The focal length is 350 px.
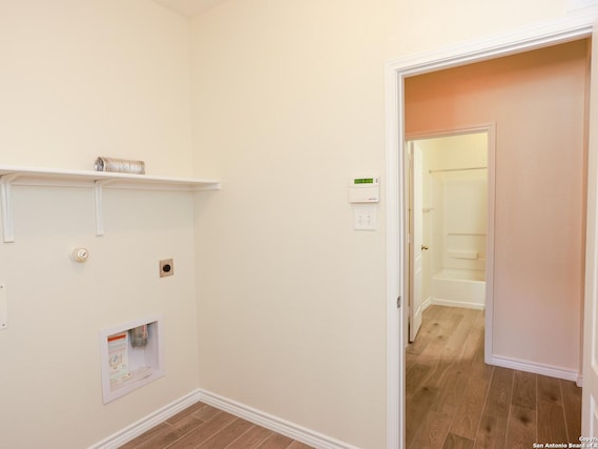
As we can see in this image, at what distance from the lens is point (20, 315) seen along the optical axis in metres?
1.70

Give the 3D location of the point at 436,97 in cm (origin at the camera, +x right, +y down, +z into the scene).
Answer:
(130, -120, 338)

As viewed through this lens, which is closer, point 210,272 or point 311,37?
point 311,37

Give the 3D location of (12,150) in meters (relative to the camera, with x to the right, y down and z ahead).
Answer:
(-1.41, -0.36, 1.68)

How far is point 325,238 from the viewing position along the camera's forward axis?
2046 millimetres

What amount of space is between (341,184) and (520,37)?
3.29ft

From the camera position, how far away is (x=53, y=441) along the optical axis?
182 cm

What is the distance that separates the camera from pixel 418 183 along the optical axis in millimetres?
3965

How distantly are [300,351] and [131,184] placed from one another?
148cm

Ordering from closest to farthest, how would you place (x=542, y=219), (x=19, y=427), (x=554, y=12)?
1. (x=554, y=12)
2. (x=19, y=427)
3. (x=542, y=219)

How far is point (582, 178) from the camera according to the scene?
2.88 meters

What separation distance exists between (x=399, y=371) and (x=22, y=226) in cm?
205

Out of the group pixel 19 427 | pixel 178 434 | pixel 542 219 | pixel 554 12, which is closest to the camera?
pixel 554 12

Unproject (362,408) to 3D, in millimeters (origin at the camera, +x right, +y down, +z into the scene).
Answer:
(348, 1021, 1966)

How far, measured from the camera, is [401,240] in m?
1.88

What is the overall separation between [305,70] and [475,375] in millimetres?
2821

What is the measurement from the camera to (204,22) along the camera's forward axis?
2457 mm

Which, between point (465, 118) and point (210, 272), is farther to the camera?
point (465, 118)

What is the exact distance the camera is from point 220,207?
2464 millimetres

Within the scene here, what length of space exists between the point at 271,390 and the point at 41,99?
2.16 m

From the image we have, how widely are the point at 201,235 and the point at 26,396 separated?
133 centimetres

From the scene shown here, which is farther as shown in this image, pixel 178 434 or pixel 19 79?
pixel 178 434

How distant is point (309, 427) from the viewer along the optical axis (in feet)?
7.08
